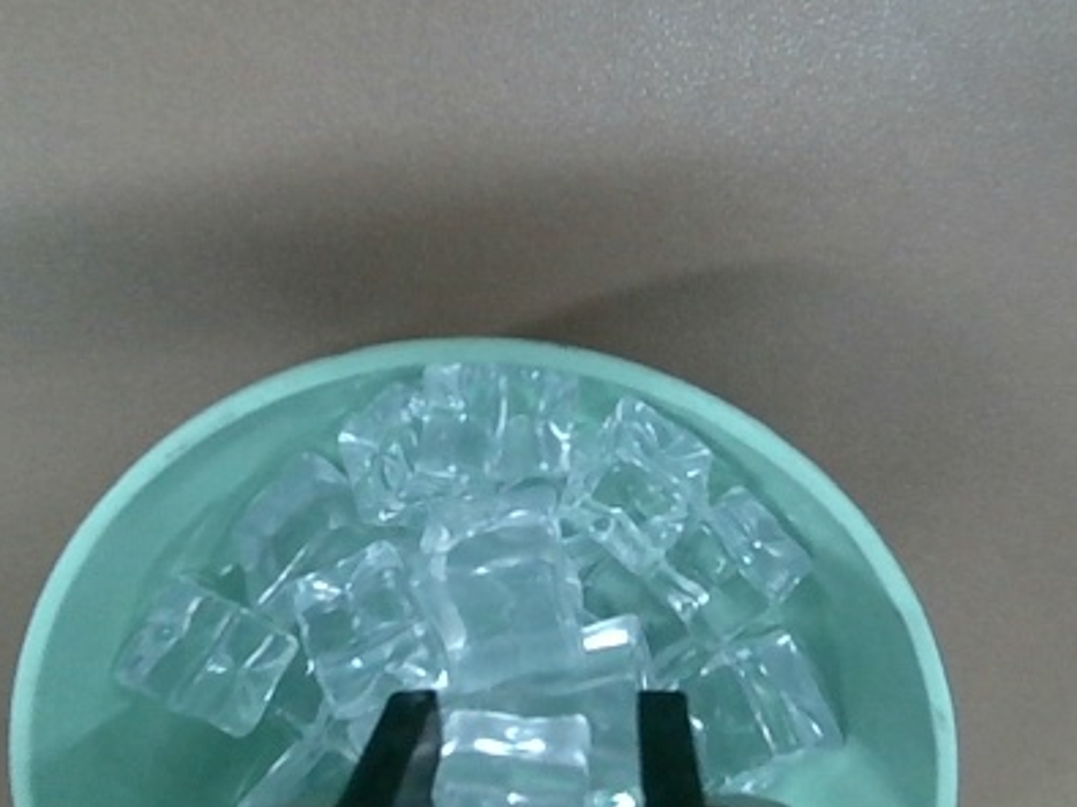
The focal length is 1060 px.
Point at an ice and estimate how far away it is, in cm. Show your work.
Location: (203, 655)
Opposite edges: (141, 624), (271, 693)
Size in the image = √((271 - 141)² + (693 - 624)²) = 147 px
Physical size ≈ 2.4 cm
Depth = focal length × physical size / size in the image = 1060 × 2.4 / 147 = 17.3 cm
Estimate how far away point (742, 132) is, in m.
0.18
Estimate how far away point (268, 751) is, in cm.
18.0
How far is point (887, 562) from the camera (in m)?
0.14
